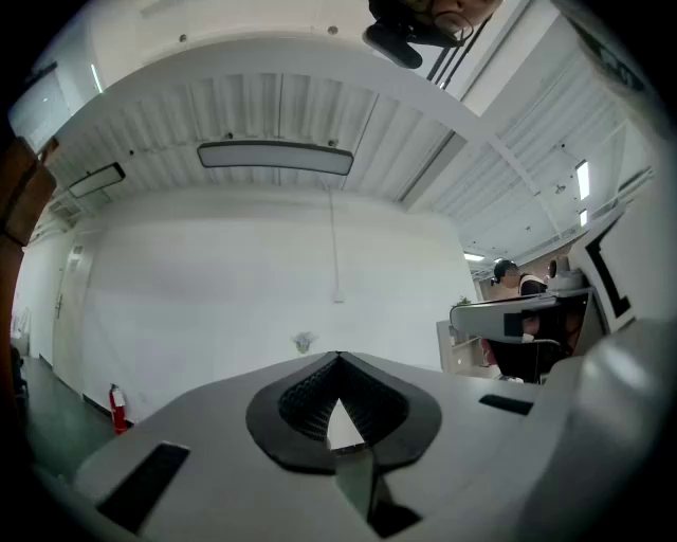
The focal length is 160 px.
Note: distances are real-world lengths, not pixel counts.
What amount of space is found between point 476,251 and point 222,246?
5.451m

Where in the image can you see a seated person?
(509, 277)

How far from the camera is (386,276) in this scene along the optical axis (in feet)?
5.001

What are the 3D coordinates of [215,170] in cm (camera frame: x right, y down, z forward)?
(-130.7, -107.9, 129.1)

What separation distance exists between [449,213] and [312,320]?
103.67 inches

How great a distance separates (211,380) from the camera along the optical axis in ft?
2.782

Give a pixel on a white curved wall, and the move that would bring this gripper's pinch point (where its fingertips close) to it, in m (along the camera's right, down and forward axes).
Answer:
(264, 287), offset (-0.588, 0.073, 1.099)

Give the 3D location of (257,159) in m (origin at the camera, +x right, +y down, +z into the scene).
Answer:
(-0.599, -0.844, 0.980)

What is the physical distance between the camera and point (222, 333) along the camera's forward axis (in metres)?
1.001

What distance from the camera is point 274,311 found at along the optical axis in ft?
3.813

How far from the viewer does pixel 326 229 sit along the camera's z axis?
1.552 meters

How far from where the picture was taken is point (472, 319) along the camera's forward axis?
0.388 feet

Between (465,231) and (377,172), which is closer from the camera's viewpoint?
(377,172)

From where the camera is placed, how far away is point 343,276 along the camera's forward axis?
141.0 cm

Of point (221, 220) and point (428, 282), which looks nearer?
point (221, 220)

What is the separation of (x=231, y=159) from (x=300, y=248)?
0.931m

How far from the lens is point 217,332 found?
992 millimetres

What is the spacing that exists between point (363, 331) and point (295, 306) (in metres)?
0.592

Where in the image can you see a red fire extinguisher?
[116, 408]

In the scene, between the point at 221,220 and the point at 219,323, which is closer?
the point at 219,323
